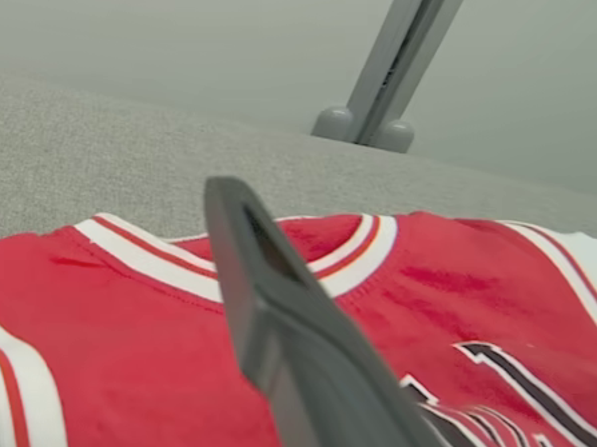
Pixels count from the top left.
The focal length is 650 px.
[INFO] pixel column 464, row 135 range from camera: 84.1 centimeters
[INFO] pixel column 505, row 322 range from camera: 31.3 centimeters
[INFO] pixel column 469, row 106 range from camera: 81.9 centimeters
